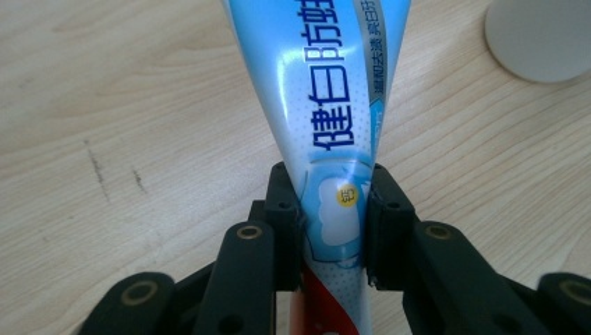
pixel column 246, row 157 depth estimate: 18.5 centimetres.
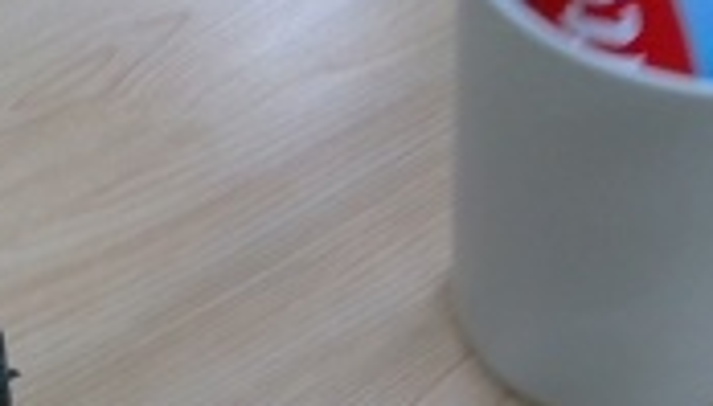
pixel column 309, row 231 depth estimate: 22.6 centimetres.
